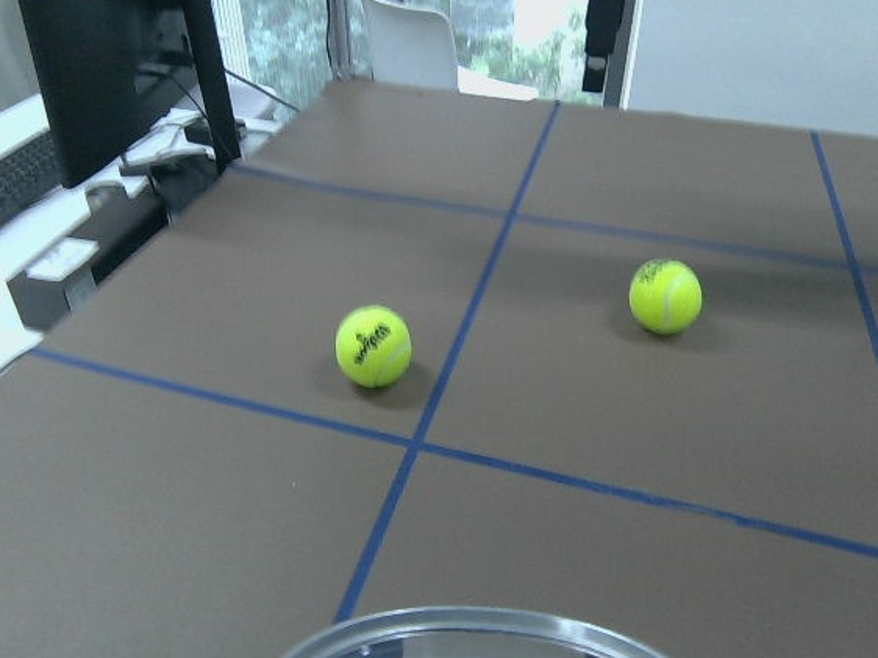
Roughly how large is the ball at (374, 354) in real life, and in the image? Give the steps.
Real size ≈ 7.2 cm
Endpoints: (374, 305), (374, 386)
Size in the image = 386 − 305 = 81 px
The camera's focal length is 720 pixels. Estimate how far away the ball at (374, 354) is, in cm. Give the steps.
Distance = focal length × real size ÷ size in the image = 720 × 7.2 ÷ 81 = 64.0 cm
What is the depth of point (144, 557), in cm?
52.1
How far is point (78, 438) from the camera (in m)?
0.612
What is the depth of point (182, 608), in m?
0.489
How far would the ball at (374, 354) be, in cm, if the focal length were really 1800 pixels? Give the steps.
Distance = focal length × real size ÷ size in the image = 1800 × 7.2 ÷ 81 = 160.0 cm
